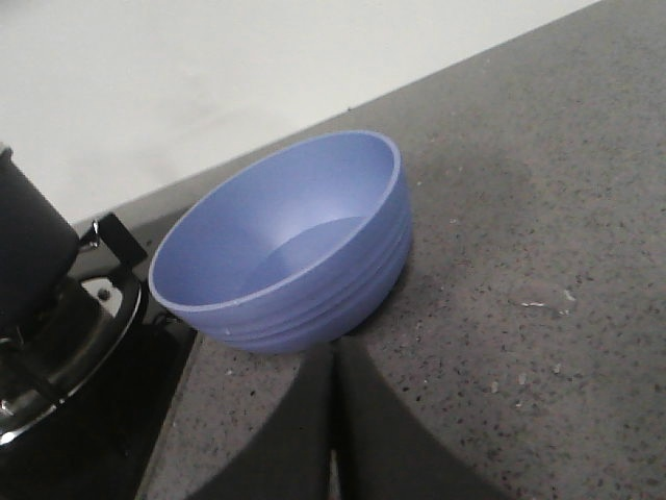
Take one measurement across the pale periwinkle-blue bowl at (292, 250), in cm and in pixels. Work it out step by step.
True size ≈ 12.2 cm
Edges: (172, 312), (407, 194)
Size in the image = sqrt((407 - 172)^2 + (312 - 194)^2) = 263 px
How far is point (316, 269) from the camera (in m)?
0.206
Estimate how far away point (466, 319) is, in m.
0.249
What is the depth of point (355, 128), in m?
0.497
